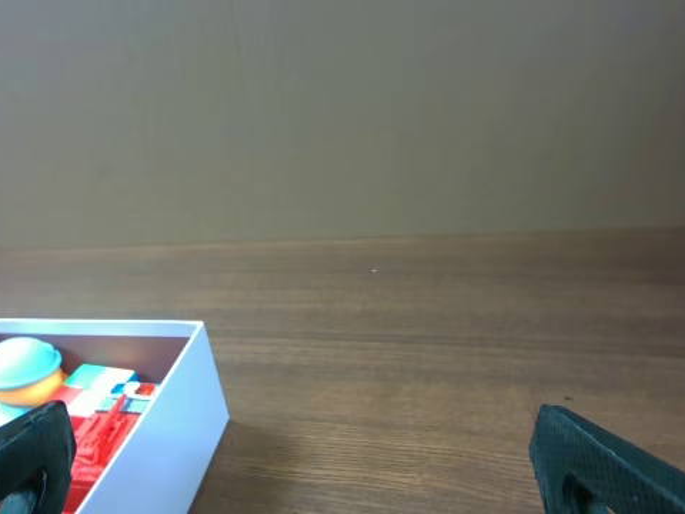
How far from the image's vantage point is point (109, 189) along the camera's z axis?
0.656 metres

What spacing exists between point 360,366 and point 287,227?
299mm

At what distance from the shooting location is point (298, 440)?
33.1 centimetres

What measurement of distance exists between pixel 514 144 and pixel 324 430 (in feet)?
1.338

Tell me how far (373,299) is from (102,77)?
1.487 ft

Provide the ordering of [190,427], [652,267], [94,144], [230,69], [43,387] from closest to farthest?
[190,427], [43,387], [652,267], [230,69], [94,144]

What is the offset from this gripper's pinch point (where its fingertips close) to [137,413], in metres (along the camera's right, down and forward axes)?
(-0.116, 0.060, 0.174)

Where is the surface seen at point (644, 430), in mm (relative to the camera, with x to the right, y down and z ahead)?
(200, 115, 322)

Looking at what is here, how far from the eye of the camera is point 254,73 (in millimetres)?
559

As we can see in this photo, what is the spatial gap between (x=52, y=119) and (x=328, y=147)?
0.393 m

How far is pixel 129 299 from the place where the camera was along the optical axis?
21.33 inches

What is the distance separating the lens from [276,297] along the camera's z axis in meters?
0.517

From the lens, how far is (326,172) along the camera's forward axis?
60.7cm

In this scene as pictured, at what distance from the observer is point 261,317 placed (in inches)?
18.99

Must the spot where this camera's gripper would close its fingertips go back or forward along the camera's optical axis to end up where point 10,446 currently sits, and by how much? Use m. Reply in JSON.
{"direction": "back", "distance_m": 0.024}

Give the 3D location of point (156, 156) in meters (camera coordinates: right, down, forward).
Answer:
(-0.259, -0.140, 0.624)

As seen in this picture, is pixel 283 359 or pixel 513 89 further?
pixel 513 89

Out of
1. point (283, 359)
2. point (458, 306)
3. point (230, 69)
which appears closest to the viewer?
point (283, 359)

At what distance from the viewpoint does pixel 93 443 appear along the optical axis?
0.248 meters

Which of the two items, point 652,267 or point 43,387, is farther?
point 652,267

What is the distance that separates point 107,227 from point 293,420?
0.498m

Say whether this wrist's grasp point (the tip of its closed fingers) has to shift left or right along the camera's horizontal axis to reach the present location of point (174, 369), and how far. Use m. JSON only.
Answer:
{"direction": "left", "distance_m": 0.093}

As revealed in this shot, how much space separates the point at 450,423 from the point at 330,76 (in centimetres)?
40.6

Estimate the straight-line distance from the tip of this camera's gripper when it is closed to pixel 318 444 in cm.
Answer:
25.3

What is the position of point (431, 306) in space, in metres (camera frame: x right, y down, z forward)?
(0.089, 0.050, 0.477)

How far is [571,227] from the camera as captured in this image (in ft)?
1.989

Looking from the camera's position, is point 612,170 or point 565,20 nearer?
point 565,20
